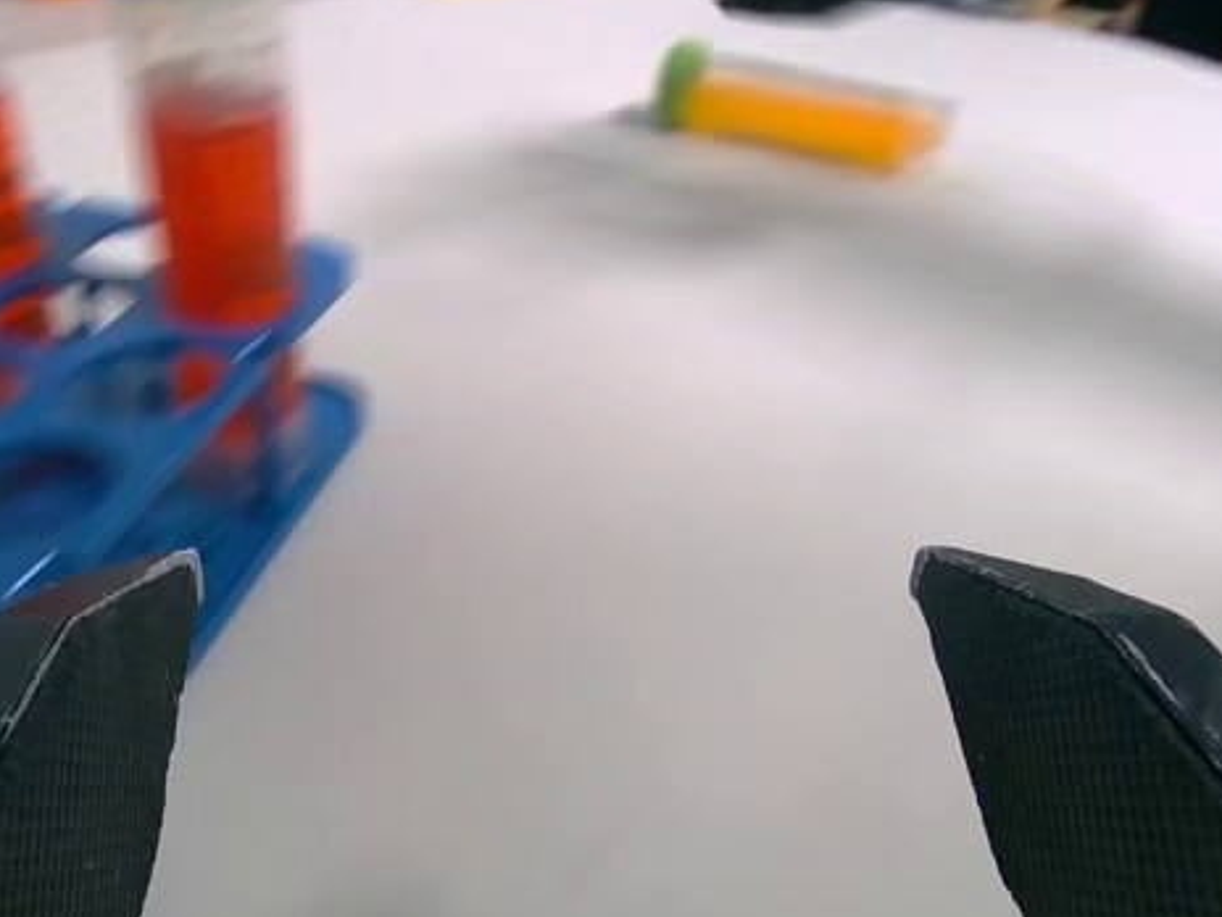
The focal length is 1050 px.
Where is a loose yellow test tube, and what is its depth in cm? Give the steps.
Pixel: (804, 109)
Edge pixels: (660, 79), (937, 146)
Apparent span = sqrt((937 - 660)**2 + (146 - 79)**2) = 285 px
Real span ~ 11.4 cm
Distance = focal length * real span / apparent span = 1050 * 11.4 / 285 = 42.0 cm
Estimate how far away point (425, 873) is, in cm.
16.0
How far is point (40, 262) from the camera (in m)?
0.230
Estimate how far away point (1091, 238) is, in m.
0.365
